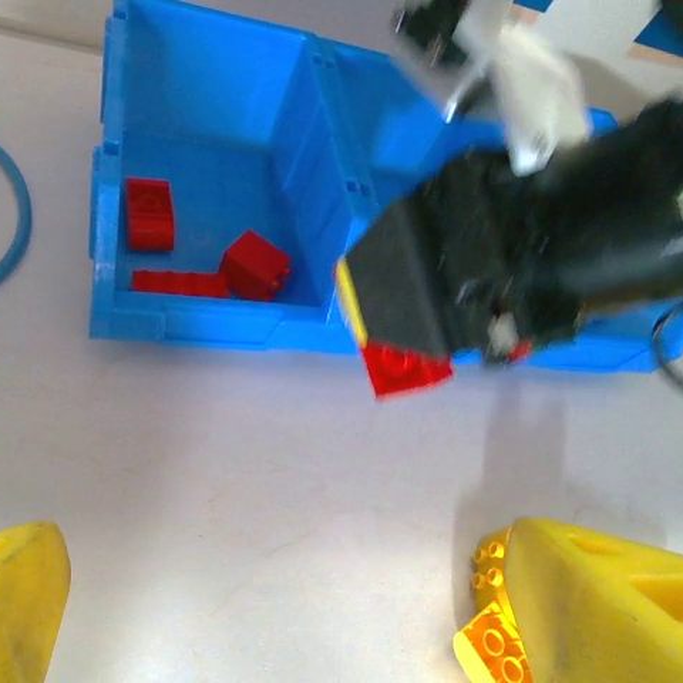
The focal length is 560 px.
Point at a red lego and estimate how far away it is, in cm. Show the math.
Pixel: (255, 269)
Endpoints: (226, 251), (280, 287)
Size in the image = √((280 − 226)² + (287 − 251)²) = 65 px
Actual size ≈ 4.5 cm
Distance = focal length × actual size / size in the image = 560 × 4.5 / 65 = 38.8 cm
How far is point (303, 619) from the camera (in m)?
0.306
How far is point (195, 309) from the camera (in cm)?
32.6
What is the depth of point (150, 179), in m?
0.416
